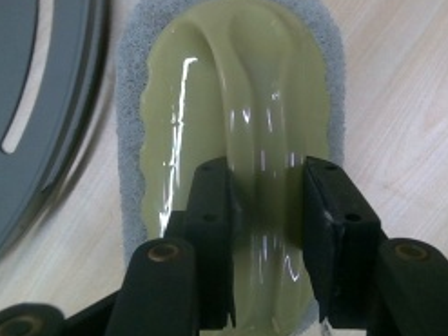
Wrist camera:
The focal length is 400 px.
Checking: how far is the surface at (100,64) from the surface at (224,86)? 4.9 in
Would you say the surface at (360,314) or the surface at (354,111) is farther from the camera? The surface at (354,111) is more distant.
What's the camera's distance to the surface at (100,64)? Maybe 8.0 in.
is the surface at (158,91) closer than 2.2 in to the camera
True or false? false
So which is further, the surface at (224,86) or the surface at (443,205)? The surface at (443,205) is deeper.
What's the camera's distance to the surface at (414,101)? Roughly 8.8 in.
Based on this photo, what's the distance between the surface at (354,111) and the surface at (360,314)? Approximately 6.3 in.
